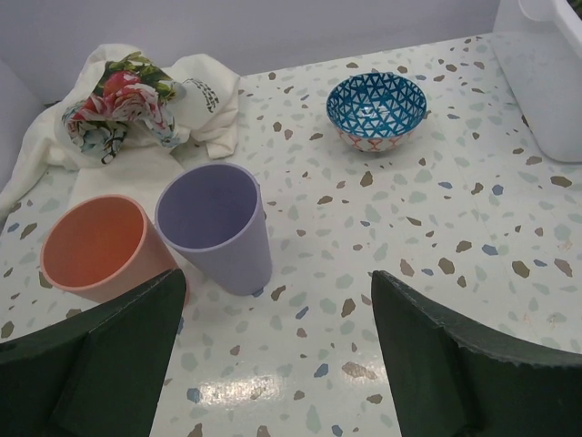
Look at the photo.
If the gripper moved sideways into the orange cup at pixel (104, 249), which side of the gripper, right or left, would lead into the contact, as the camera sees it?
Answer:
left
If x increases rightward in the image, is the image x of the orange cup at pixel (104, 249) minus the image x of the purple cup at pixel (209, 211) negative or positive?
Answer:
negative
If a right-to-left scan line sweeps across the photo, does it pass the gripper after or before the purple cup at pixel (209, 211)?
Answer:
before
